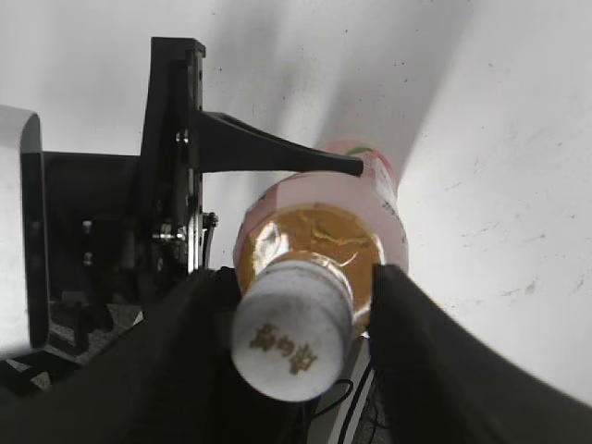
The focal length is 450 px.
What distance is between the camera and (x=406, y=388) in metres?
0.09

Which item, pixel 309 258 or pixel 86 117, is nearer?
pixel 309 258

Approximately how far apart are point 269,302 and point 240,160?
91 mm

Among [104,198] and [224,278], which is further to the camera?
[224,278]

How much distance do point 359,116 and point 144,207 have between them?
176mm

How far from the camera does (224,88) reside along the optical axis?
320 millimetres

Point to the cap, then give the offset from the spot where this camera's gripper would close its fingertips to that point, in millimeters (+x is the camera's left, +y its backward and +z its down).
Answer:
[294, 334], offset (0, 18, 4)

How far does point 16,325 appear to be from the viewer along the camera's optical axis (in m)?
0.12

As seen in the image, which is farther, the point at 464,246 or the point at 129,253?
the point at 464,246

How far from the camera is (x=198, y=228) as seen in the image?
0.20 m

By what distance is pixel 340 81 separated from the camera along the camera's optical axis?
0.30 metres

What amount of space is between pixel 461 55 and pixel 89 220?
0.766 ft

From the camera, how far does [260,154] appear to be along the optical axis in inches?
7.19

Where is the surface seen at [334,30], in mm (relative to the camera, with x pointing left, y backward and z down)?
(-23, -295, -113)

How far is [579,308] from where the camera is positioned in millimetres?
308

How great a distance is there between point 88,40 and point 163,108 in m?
0.20

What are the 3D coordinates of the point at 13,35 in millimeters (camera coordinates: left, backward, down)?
(213, -342, -127)

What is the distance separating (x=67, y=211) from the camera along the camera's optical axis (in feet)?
0.55
